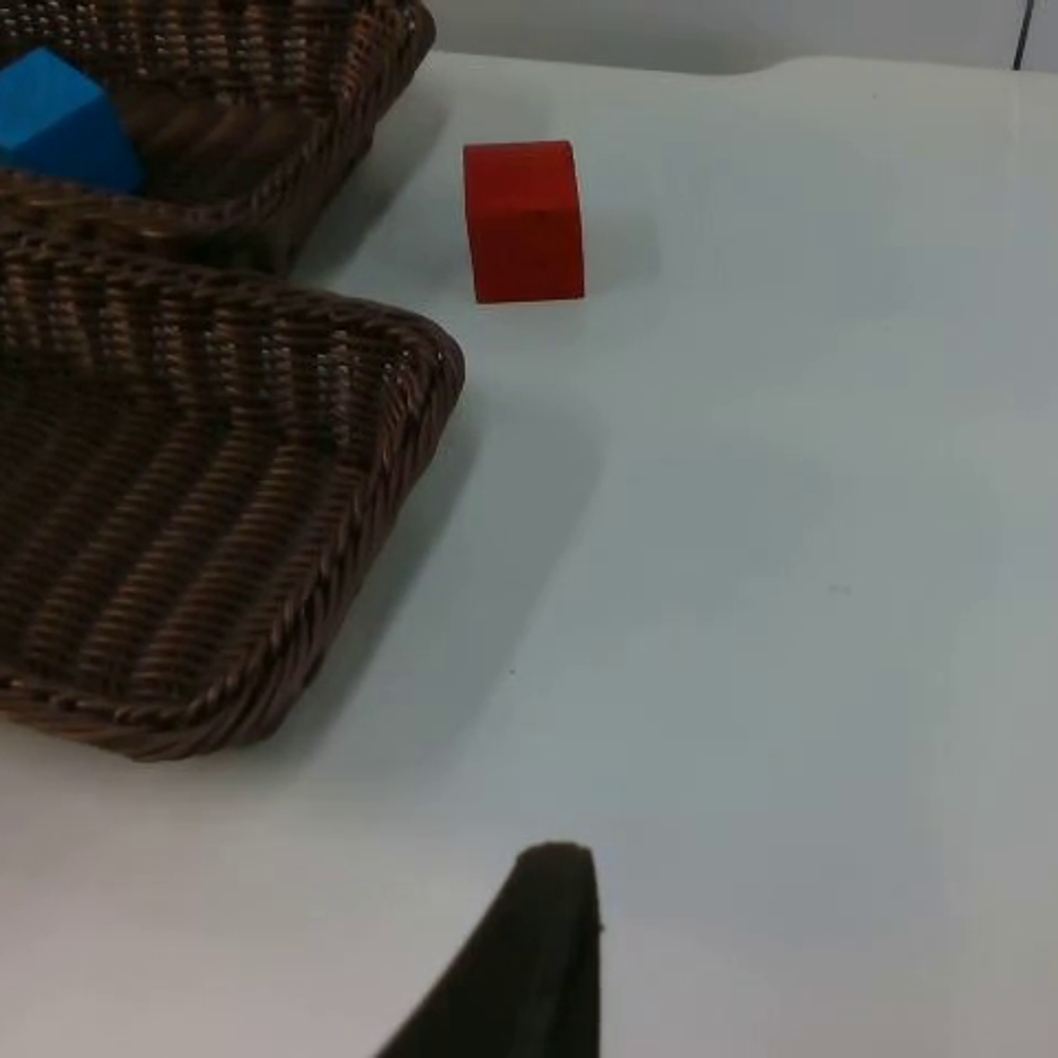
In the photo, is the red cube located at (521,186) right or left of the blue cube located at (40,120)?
right
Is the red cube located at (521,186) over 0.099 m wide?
no
